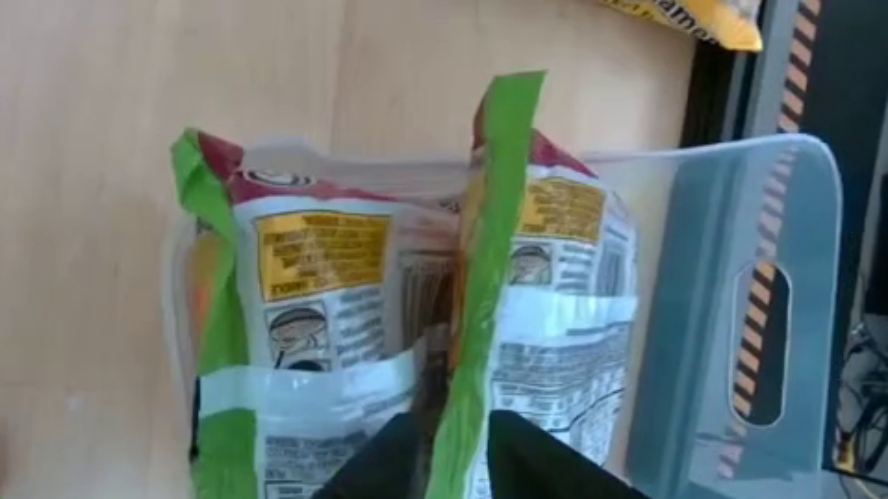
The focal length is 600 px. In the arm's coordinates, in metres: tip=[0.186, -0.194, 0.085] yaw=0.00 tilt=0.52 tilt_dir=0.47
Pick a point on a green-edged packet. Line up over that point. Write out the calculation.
Green-edged packet: at (488, 292)
Spot straight below the gripper: (428, 424)
Offset right in the image: about 0.013 m
Offset up in the image: about 0.025 m
Image right, in the arm's axes = (cos(yaw), sin(yaw)) = (cos(0.00), sin(0.00)) = (1.000, 0.000)
Image up, in the arm's axes = (-sin(yaw), cos(yaw)) = (0.000, 1.000)
Move = offset right * image right + offset up * image up = 0.013 * (1.000, 0.000) + 0.025 * (0.000, 1.000) = (0.013, 0.025) m
New position = tip + move = (0.186, -0.194) + (0.013, 0.025) = (0.199, -0.169) m
Length of the move = sqrt(0.013^2 + 0.025^2) = 0.028 m
Lined up already (within 0.02 m)? 0.028 >= 0.02, so no
